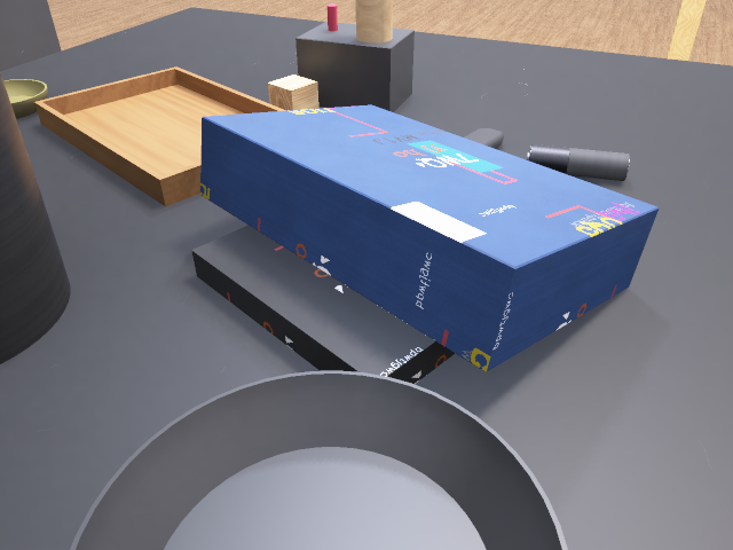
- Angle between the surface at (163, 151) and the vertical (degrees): 90 degrees
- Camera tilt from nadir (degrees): 55 degrees
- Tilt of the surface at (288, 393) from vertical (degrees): 31 degrees
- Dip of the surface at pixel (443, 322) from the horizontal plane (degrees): 78 degrees
